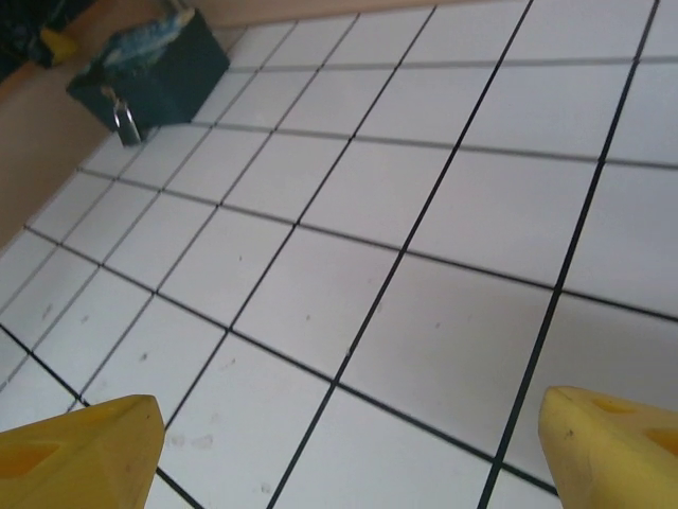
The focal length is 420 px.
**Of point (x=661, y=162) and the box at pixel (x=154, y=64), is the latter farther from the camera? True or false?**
true

